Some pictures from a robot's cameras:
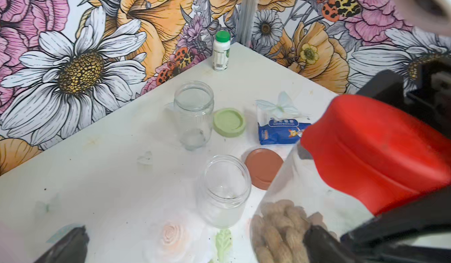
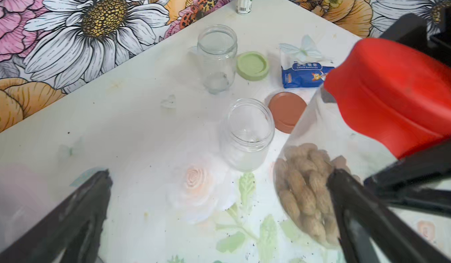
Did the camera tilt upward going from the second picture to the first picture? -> Yes
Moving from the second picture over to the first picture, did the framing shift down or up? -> Up
